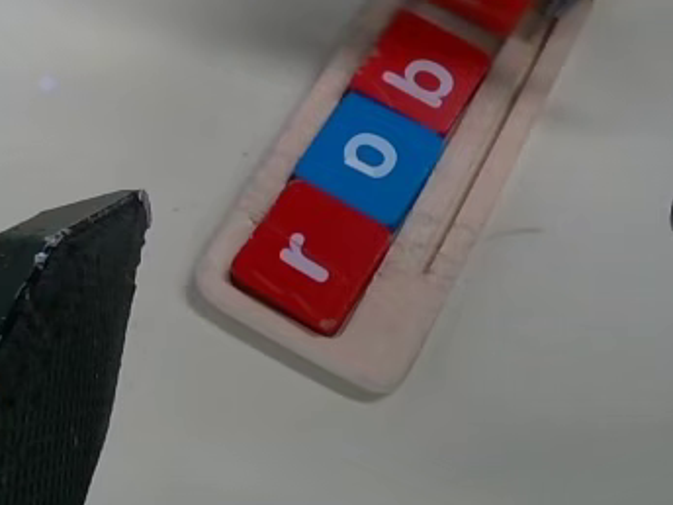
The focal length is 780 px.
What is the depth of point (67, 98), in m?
0.215
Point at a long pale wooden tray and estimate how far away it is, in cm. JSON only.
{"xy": [374, 351], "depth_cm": 18.6}
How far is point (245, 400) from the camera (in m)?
0.181
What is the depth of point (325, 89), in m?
0.218
